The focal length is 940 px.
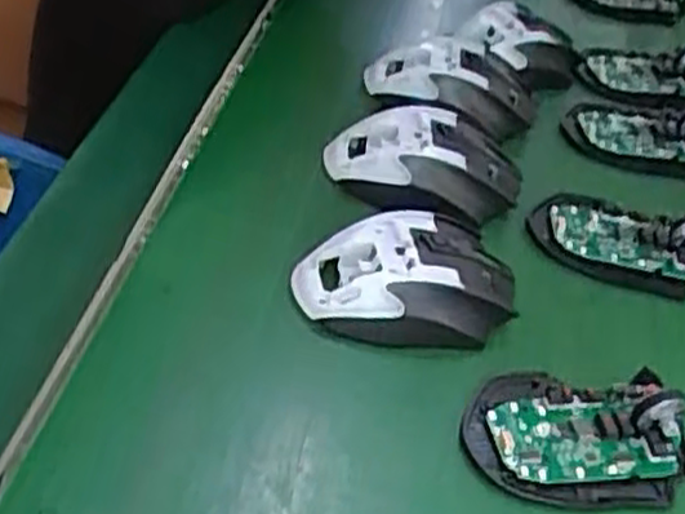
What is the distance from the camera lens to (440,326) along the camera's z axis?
1.533 ft

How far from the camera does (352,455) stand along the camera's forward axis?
411 mm

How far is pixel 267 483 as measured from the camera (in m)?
0.389

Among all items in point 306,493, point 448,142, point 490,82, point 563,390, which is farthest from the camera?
point 490,82

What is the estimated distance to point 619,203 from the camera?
23.22 inches

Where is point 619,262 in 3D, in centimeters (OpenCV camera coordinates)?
(16.3, 0.3, 55.6)

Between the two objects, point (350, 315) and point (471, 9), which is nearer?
point (350, 315)

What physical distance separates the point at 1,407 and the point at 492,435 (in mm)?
226

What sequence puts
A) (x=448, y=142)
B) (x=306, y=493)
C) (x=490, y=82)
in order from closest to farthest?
(x=306, y=493) → (x=448, y=142) → (x=490, y=82)

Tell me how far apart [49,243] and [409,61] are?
0.934 feet

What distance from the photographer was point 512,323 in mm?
487

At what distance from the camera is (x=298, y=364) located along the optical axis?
1.519ft

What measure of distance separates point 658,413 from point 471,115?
25.2 centimetres

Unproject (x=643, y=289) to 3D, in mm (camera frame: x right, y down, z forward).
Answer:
(177, 19, 556)

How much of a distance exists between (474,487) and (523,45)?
0.372 m

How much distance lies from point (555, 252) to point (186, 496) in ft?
0.895

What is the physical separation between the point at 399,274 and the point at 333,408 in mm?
74

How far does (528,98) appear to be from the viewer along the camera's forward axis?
2.095 feet

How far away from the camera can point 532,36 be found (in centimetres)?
68.0

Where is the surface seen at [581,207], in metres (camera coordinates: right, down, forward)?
(0.146, -0.030, 0.578)

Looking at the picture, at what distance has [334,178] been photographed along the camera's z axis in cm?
56.4

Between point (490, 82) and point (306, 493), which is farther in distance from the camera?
point (490, 82)

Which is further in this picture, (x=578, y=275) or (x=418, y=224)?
(x=578, y=275)
